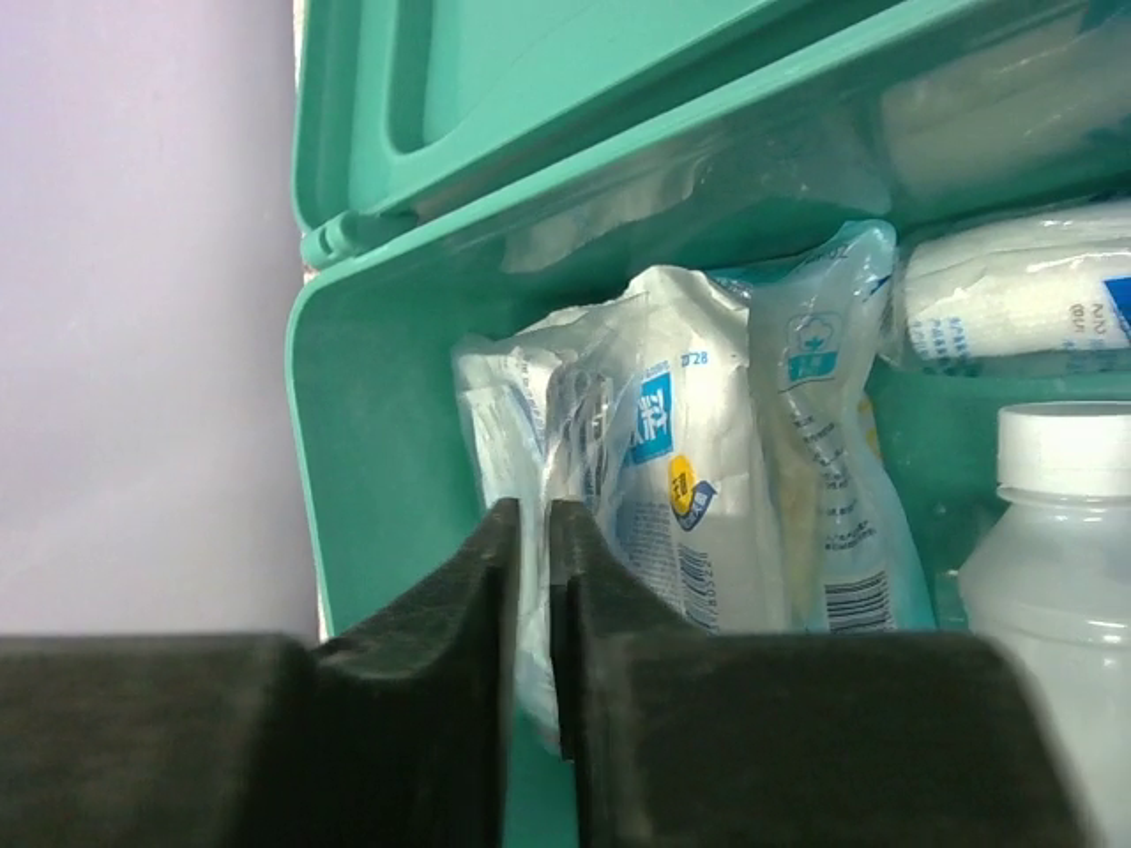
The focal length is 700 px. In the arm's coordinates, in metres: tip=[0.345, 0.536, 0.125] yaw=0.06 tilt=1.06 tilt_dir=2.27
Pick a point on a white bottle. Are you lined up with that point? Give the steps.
White bottle: at (1047, 582)
Spot straight below the gripper: (597, 499)
Error right in the picture ≈ 0.081 m
Error up in the picture ≈ -0.011 m
Picture right, in the arm's axes = (cos(yaw), sin(yaw)) = (cos(0.06), sin(0.06)) = (0.998, 0.060)
Picture up, in the arm's axes = (-sin(yaw), cos(yaw)) = (-0.060, 0.998)
Move = error right * picture right + error up * picture up = 0.081 * (0.998, 0.060) + (-0.011) * (-0.060, 0.998) = (0.081, -0.006) m
Goal = tip + move = (0.345, 0.536) + (0.081, -0.006) = (0.426, 0.530) m
Length of the move = sqrt(0.081^2 + (-0.006)^2) = 0.081 m
Lined up (within 0.02 m)? 0.081 >= 0.02, so no
